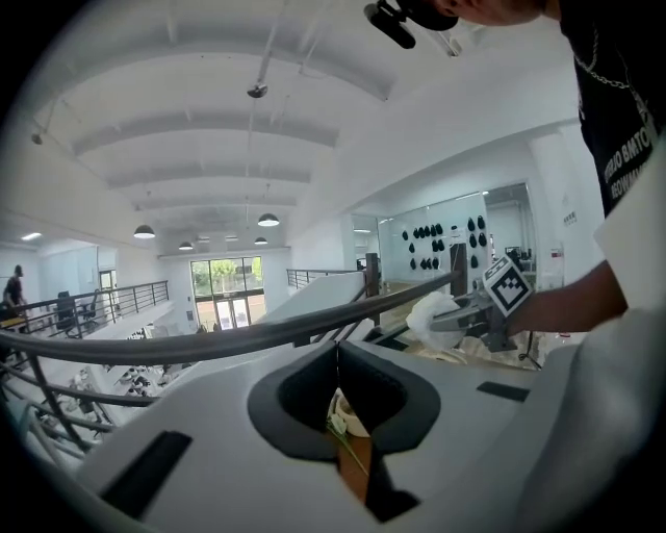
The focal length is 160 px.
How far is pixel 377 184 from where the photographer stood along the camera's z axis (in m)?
2.115

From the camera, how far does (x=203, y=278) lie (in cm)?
571.6

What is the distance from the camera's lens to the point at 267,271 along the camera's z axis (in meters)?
6.566

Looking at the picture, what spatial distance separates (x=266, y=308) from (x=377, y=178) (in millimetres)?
6701

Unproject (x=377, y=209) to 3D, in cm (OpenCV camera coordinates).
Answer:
(106.0, -136.7, 367.1)

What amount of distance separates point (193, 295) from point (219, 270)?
1764mm

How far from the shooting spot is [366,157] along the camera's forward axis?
2.212 meters

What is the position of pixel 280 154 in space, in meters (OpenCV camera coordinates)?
(-1.231, -2.546, 3.071)

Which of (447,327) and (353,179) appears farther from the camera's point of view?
(353,179)

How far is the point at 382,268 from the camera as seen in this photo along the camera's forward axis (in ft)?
13.589

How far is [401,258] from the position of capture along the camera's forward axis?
4.007 meters

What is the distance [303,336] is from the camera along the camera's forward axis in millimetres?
522

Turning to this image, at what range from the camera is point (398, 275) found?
413.1 cm

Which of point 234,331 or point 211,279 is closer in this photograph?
point 234,331

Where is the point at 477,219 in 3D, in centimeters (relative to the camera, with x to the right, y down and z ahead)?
(277.1, -89.6, 236.0)

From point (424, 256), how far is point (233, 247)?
653.0 centimetres

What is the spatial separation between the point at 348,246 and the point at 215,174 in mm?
3629

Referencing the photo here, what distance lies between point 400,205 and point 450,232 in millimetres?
1335

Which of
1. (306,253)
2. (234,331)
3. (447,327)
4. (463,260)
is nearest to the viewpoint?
(447,327)

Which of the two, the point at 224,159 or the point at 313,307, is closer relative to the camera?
the point at 313,307

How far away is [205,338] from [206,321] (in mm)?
8073

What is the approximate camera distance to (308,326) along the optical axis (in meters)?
0.539

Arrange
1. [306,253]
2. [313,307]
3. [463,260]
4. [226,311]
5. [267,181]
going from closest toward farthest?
[463,260]
[313,307]
[267,181]
[306,253]
[226,311]
